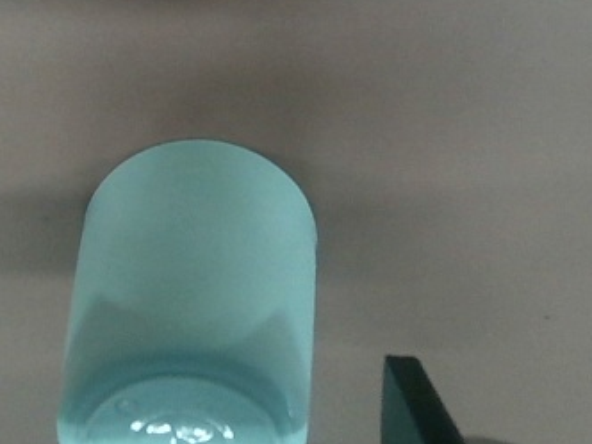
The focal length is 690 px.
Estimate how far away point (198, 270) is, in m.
0.162
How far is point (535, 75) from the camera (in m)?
0.201
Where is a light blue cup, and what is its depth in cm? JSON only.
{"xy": [182, 416], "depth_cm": 14.3}
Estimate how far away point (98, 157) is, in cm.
21.2
